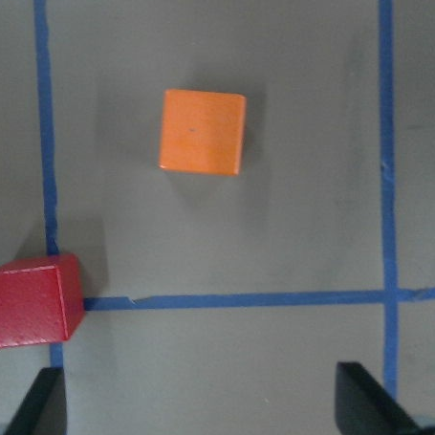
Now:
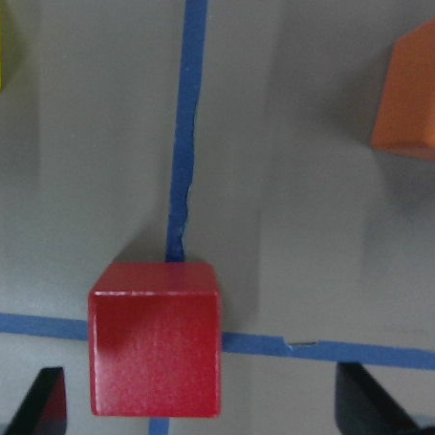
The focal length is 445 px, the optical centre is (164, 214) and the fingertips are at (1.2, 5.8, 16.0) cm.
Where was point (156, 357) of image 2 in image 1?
[26, 307]
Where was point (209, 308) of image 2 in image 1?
[53, 274]
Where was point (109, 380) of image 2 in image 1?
out of view
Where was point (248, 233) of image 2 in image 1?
[96, 232]
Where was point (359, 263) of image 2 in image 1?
[169, 243]
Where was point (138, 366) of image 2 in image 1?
[16, 313]
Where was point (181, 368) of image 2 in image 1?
[41, 312]
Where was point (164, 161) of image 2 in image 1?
[38, 192]
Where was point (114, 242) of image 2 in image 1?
[12, 247]
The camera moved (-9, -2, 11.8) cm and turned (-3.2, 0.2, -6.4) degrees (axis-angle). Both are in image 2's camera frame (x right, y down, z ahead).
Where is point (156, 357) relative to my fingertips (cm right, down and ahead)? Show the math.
Same point in image 1: (26, 307)
Lens distortion: small
With the camera's turn undone = (26, 307) rotated by (3.2, -0.2, 6.4) degrees = (17, 266)
Shift in x = 17 - 156 = -139 px
Pixels from centre = 17 - 164 = -147 px
Depth = (focal length × move right - pixels from centre × move ahead) / shift = (445 × (-9) - (-147) × 11.8) / (-139) = (-4005 - (-1734.6)) / (-139) = -2270.4 / (-139) = 16.3 cm
Right of the camera = (x - centre x) × depth / focal length = (156 - 164) × 16.3 / 445 = -0.3 cm
Down from the camera = (y - centre y) × depth / focal length = (357 - 214) × 16.3 / 445 = 5.2 cm
From the fingertips = (right, down, depth) - fingertips = (-0.3, 5.2, 16.3) - (1.2, 5.8, 16.0) = (-1.5, -0.6, 0.3) cm
Would closing now pinch that exact spot? yes
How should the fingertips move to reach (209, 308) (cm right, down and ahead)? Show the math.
Same point in image 1: (53, 274)
Lens distortion: small
With the camera's turn undone = (53, 274) rotated by (3.2, -0.2, 6.4) degrees = (47, 236)
Shift in x = 47 - 209 = -162 px
Pixels from centre = 47 - 164 = -117 px
Depth = (focal length × move right - pixels from centre × move ahead) / shift = (445 × (-9) - (-117) × 11.8) / (-162) = (-4005 - (-1380.6)) / (-162) = -2624.4 / (-162) = 16.2 cm
Right of the camera = (x - centre x) × depth / focal length = (209 - 164) × 16.2 / 445 = 1.6 cm
Down from the camera = (y - centre y) × depth / focal length = (308 - 214) × 16.2 / 445 = 3.4 cm
From the fingertips = (right, down, depth) - fingertips = (1.6, 3.4, 16.2) - (1.2, 5.8, 16.0) = (0.4, -2.4, 0.2) cm
Would closing now pinch that exact spot? no
